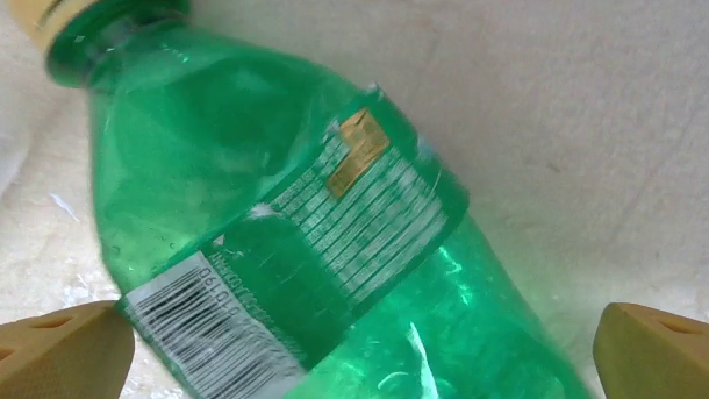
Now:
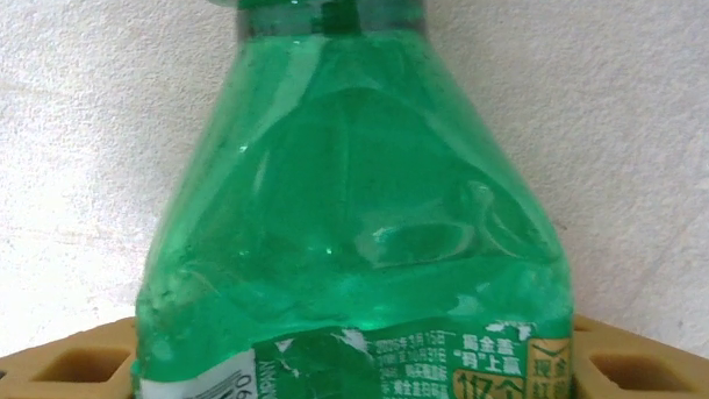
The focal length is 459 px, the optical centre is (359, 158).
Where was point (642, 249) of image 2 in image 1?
[621, 188]
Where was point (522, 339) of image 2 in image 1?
moved
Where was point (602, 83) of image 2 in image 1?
[584, 51]
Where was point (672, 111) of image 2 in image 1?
[640, 73]
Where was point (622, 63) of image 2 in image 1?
[598, 35]
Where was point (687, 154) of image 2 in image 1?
[654, 108]
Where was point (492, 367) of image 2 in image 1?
moved
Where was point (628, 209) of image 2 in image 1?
[608, 155]
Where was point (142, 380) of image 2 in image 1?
on the gripper
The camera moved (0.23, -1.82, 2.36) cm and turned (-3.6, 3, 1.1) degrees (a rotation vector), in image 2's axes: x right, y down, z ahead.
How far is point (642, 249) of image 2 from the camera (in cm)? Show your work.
Same point in image 1: (621, 188)
Lens distortion: small
Without the rotation = (621, 188) rotated by (3.6, -3, -1.1) degrees = (590, 154)
Disparity in y = 154 - 249 = -95 px
Pixels from centre = 154 - 158 = -4 px
Depth = (focal length * move down - pixels from centre * move ahead) / disparity = (459 * (-1.82) - (-4) * 2.36) / (-95) = (-835.38 - (-9.44)) / (-95) = -825.94 / (-95) = 8.7 cm
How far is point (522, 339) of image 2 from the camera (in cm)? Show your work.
Same point in image 1: it moved, so can't triangulate
Depth by eye ~ 5.9 cm
